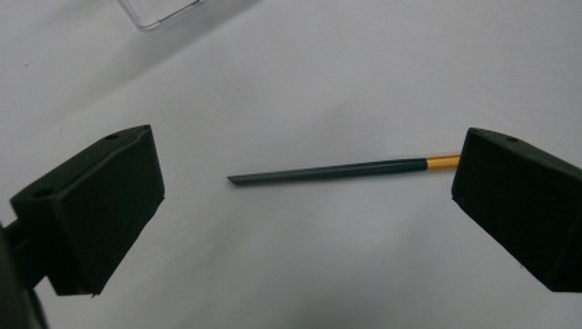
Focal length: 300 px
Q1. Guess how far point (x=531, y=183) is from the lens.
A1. 0.067 m

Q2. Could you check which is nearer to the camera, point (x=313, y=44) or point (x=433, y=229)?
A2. point (x=433, y=229)

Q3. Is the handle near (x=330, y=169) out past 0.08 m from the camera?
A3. yes

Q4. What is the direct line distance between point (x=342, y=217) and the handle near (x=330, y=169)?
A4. 0.027 m

